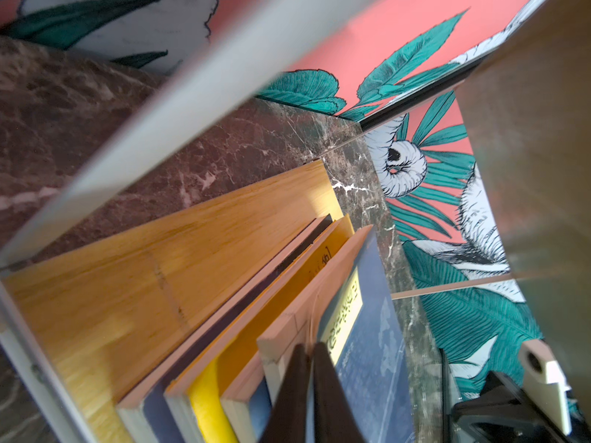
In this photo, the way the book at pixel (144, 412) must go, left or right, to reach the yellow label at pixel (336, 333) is right.
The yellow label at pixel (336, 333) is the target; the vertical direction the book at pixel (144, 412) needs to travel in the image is up.
